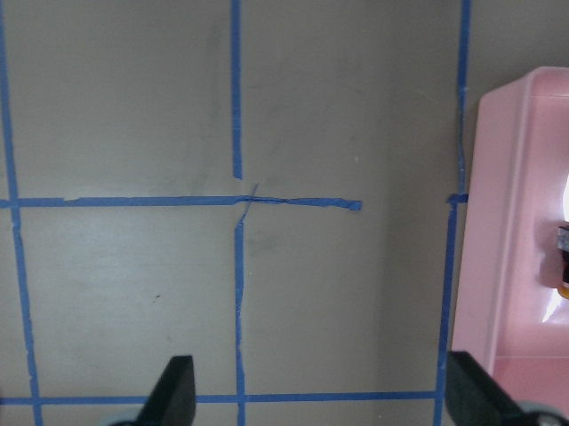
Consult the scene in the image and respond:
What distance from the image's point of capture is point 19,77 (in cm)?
42.6

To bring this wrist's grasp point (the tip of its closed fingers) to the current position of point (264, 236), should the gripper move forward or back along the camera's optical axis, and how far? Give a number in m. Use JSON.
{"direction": "forward", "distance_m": 0.297}

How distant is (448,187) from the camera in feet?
1.480

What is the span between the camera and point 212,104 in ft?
1.421

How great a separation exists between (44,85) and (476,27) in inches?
17.76

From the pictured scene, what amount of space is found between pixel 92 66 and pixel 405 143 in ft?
1.106

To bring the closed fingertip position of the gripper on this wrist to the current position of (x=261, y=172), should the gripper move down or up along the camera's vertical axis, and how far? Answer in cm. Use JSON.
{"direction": "up", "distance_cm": 10.3}

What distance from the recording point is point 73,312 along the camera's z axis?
1.541 feet

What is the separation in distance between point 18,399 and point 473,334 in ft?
1.719

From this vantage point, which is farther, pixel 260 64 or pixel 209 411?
pixel 209 411

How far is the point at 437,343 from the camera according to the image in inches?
18.91

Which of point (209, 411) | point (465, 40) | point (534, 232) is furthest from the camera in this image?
point (209, 411)

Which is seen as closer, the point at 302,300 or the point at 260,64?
the point at 260,64

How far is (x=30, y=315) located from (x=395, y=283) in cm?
41.7

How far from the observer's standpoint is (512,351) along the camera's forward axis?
48.1cm

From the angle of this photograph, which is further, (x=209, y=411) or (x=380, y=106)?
(x=209, y=411)

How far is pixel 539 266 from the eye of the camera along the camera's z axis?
1.521 feet

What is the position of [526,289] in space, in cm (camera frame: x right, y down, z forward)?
(27.4, 8.6, 46.8)

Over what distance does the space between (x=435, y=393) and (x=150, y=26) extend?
51.9cm

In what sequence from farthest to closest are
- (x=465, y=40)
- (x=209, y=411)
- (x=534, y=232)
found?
(x=209, y=411)
(x=534, y=232)
(x=465, y=40)

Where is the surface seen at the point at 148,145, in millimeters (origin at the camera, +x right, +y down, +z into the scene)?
(-146, -74, 440)

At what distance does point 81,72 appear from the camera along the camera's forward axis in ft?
1.397

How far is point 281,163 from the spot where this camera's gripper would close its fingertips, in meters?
0.306

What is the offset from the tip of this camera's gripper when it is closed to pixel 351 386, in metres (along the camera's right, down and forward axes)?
(0.066, 0.146, 0.327)

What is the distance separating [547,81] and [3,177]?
572mm

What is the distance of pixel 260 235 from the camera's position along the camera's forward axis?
18.00 inches

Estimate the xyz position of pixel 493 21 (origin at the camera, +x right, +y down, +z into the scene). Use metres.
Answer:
(0.214, -0.199, 0.423)
